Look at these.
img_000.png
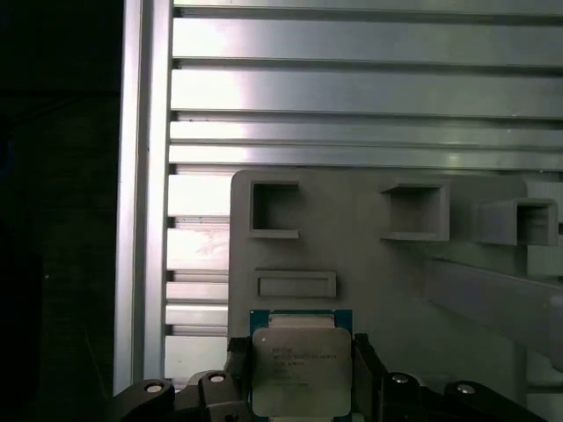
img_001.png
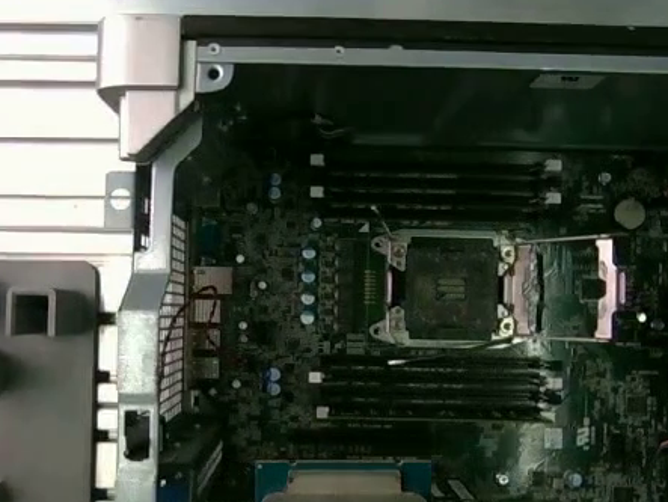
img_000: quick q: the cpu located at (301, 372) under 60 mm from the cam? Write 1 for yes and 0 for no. 0
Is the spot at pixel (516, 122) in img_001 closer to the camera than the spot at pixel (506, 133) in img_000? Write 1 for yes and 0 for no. 0
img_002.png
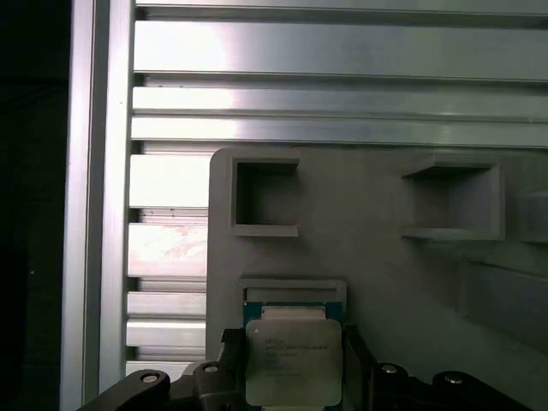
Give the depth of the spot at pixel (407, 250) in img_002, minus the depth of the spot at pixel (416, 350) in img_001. -191 mm
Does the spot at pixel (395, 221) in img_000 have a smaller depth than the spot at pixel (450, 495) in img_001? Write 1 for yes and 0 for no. 1
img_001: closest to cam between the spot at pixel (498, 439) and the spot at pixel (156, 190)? the spot at pixel (156, 190)
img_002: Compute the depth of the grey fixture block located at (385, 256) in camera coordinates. 190 mm
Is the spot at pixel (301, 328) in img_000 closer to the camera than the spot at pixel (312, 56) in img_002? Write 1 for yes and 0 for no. 1
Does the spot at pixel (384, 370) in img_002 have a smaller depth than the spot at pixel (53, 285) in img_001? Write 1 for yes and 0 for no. 1
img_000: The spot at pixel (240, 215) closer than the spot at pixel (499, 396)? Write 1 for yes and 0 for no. 0
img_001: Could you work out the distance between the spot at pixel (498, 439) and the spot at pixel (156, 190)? 265 mm
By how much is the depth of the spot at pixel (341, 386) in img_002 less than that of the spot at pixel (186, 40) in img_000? 116 mm
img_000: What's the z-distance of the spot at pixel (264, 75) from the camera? 263 mm
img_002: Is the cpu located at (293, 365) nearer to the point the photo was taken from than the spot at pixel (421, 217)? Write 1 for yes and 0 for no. 1
